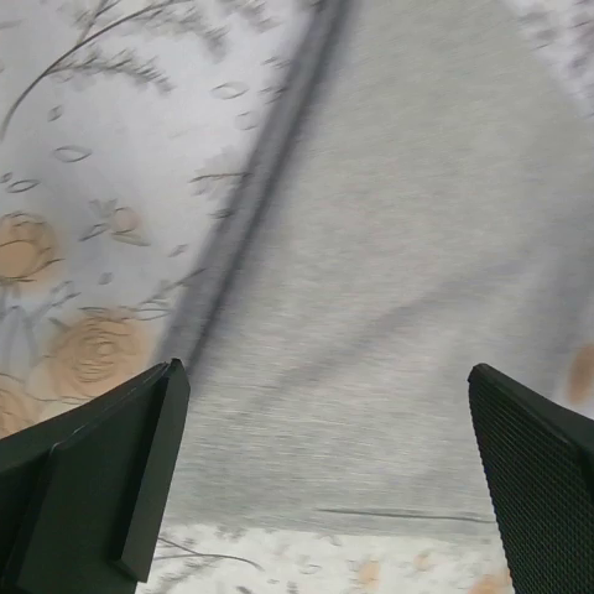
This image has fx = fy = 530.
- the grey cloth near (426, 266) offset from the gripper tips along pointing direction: 9.5cm.
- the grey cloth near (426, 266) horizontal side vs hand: Right.
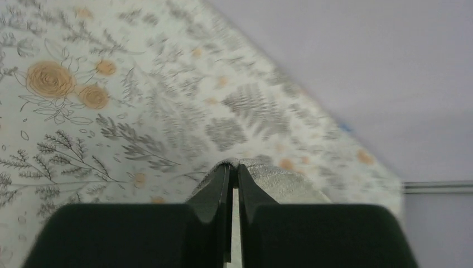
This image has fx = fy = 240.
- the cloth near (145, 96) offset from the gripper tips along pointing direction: 15.2cm.
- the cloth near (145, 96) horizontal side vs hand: Left.
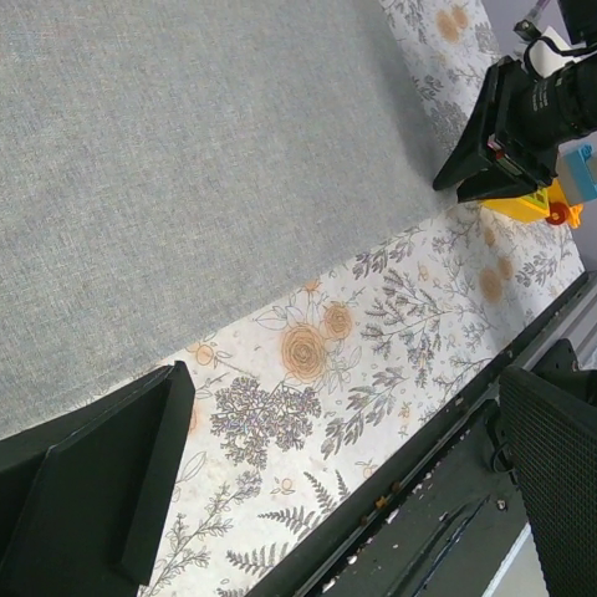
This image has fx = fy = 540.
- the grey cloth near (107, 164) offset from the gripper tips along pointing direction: 18.4cm.
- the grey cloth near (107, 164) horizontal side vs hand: Left.
